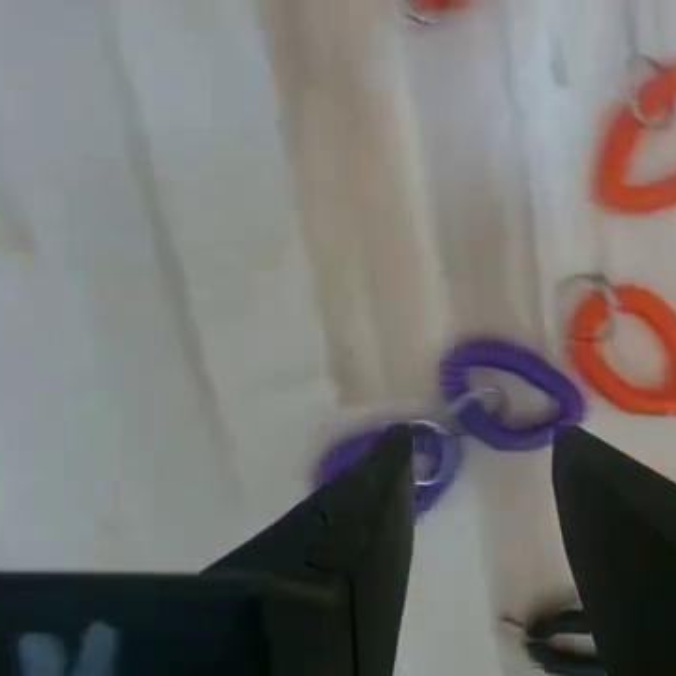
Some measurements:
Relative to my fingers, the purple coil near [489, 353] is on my right.
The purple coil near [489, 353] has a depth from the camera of 217 mm.
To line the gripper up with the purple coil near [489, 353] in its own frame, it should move 11 mm to the right and 24 mm down.
